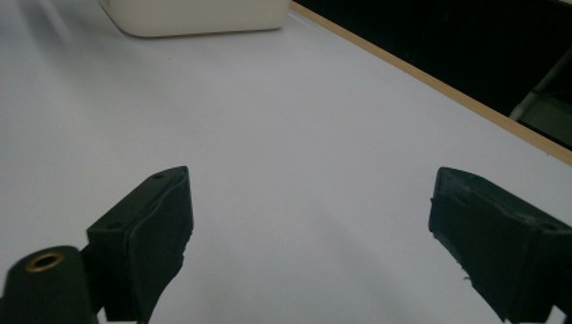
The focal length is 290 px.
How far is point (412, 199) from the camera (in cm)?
23.2
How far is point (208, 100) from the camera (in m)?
0.280
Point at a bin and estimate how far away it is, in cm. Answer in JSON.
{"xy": [196, 15], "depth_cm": 35.8}
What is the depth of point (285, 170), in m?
0.229
